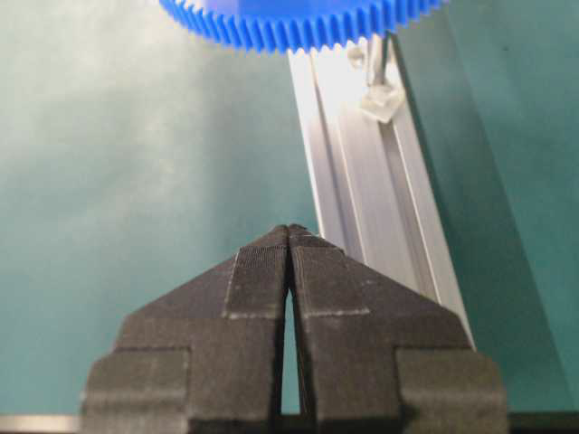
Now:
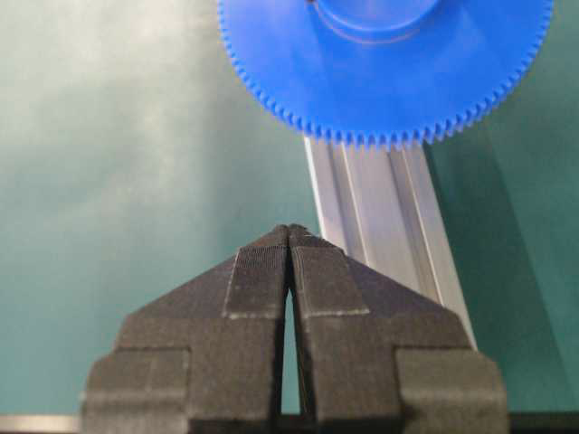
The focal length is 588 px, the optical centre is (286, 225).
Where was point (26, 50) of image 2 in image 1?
[26, 57]
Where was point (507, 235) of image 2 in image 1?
[506, 243]
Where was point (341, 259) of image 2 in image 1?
on the gripper
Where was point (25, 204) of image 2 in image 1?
[26, 212]
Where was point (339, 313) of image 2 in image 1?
on the gripper
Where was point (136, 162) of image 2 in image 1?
[136, 169]
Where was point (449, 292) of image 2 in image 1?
[450, 300]
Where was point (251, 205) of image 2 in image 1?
[251, 213]
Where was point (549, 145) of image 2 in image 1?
[548, 152]
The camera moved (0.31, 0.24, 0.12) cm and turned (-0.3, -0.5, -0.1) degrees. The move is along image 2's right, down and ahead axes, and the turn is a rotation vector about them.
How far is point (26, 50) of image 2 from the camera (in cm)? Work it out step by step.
Match in image 1: (26, 57)
Lens distortion: small
With the camera's turn undone = (26, 57) rotated by (0.3, 0.5, 0.1) degrees = (32, 54)
Parallax in x = 32 − 26 = 6 px, too small to triangulate
Estimated depth ≈ 39.6 cm
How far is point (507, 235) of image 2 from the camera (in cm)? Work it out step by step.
Match in image 1: (506, 243)
Lens distortion: small
With the camera's turn undone = (506, 243) rotated by (0.3, 0.5, 0.1) degrees = (512, 240)
Parallax in x = 512 − 507 = 5 px, too small to triangulate
Estimated depth ≈ 30.6 cm
